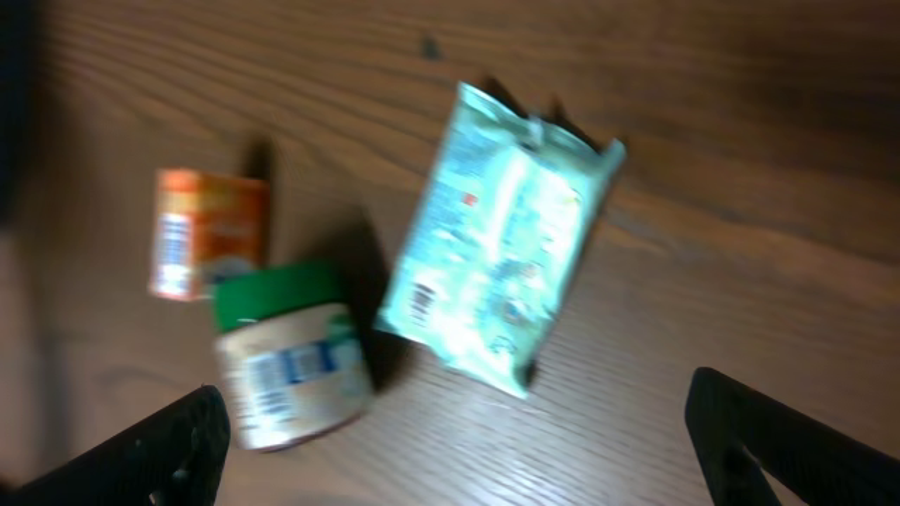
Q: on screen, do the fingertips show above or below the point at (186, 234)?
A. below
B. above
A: A
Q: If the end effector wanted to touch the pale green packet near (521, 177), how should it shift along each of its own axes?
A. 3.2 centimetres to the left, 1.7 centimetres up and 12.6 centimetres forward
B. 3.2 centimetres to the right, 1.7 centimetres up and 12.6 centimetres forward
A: B
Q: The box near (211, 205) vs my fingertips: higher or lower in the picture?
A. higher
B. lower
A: A
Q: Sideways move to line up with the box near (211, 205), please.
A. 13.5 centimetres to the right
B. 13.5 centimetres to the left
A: B
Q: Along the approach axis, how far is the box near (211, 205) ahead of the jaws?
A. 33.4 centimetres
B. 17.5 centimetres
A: B
